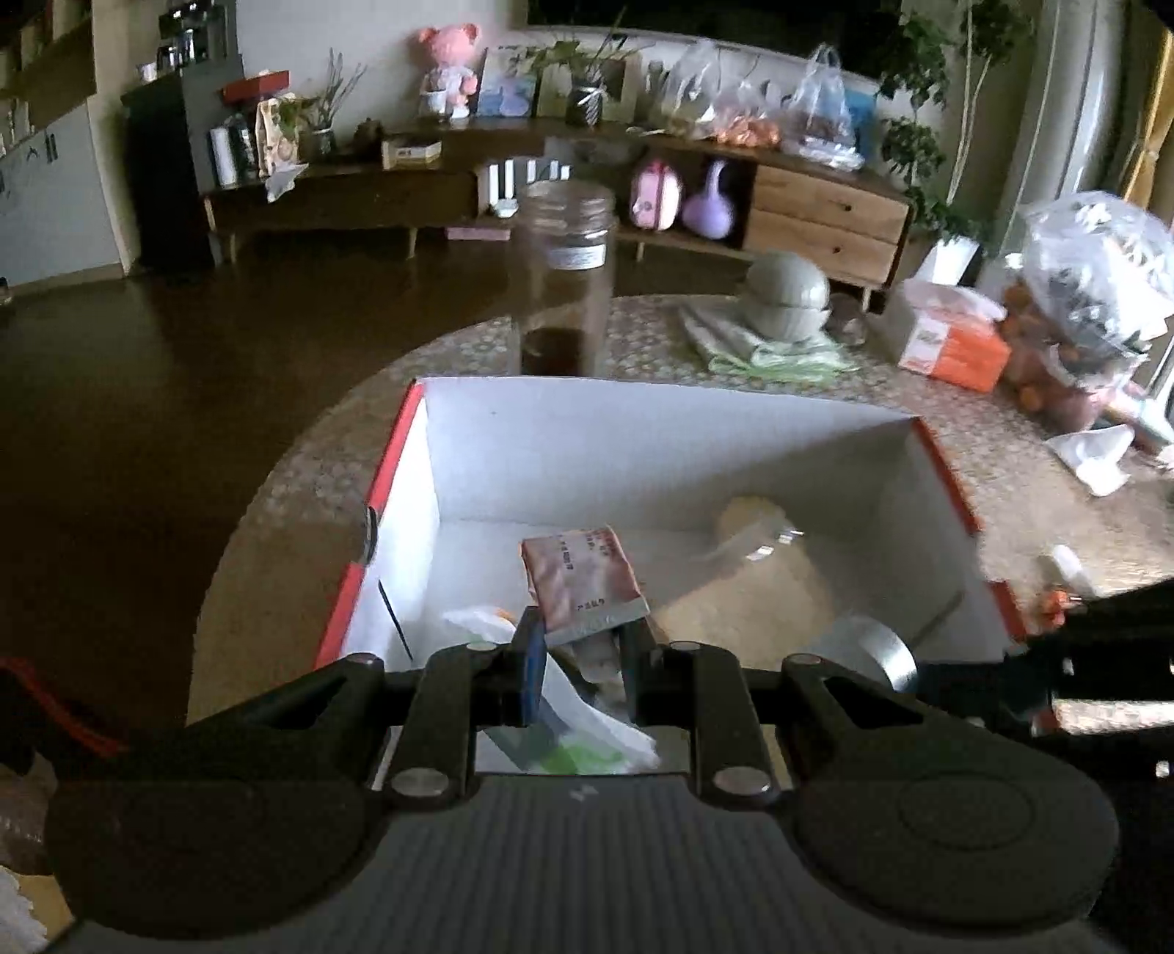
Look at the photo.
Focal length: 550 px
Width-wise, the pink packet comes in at 2.8 cm.
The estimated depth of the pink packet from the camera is 15.3 cm.
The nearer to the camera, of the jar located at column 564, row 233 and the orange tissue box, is the jar.
